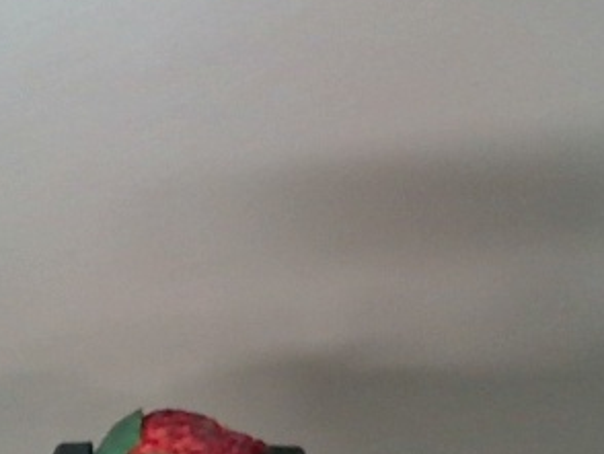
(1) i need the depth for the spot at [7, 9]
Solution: 215 millimeters
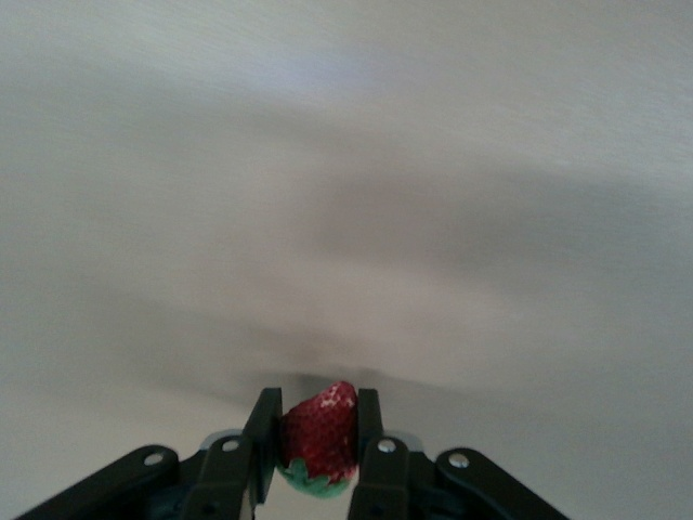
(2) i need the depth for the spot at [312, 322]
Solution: 166 millimeters
